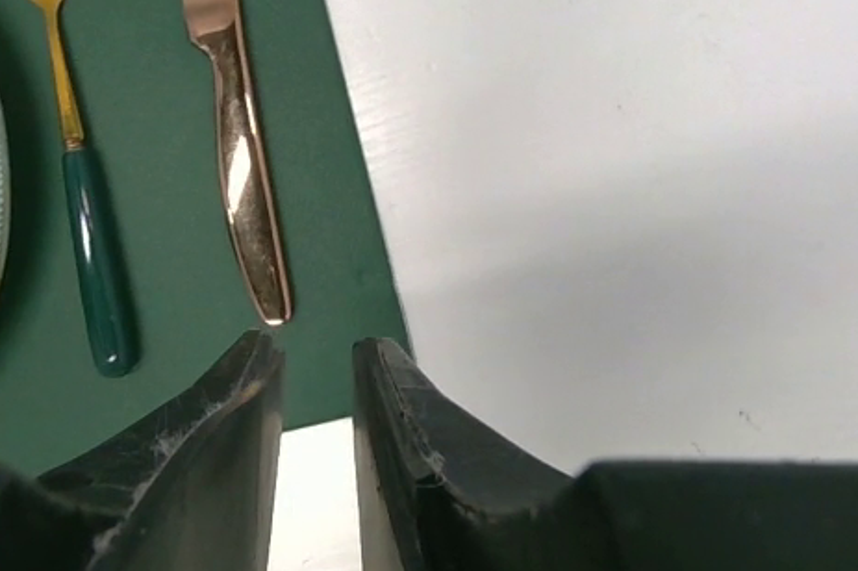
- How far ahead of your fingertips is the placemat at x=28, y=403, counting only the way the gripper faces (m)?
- 0.051 meters
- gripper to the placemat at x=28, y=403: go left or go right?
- left
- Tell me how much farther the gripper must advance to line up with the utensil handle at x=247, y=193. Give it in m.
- 0.096 meters
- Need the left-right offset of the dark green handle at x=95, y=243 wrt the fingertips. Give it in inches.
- left by 3.1 inches
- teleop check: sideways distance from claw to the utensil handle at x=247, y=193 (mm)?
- left by 25 millimeters
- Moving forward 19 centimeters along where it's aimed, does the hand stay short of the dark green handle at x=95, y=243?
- no
